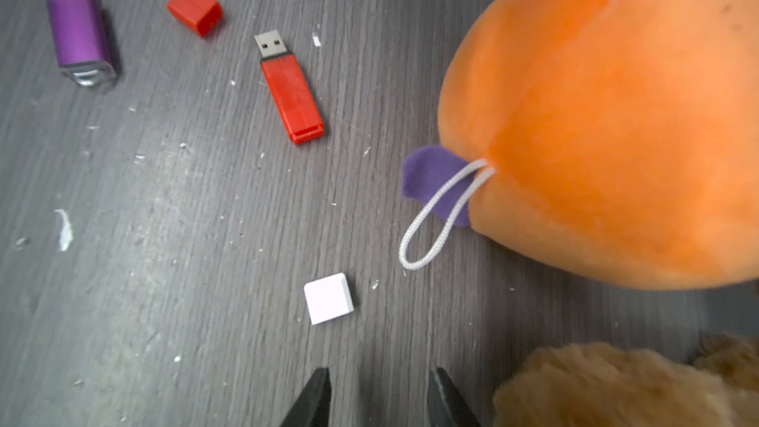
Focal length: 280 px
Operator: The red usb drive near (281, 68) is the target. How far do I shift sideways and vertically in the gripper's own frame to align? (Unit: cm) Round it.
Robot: left 5 / up 9
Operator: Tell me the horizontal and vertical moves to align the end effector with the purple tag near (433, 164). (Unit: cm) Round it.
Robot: right 2 / up 6
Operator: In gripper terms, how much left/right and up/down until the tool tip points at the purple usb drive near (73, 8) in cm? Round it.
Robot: left 14 / up 11
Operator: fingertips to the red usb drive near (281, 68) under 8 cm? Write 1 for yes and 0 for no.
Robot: 0
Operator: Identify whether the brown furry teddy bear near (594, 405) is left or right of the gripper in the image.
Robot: right
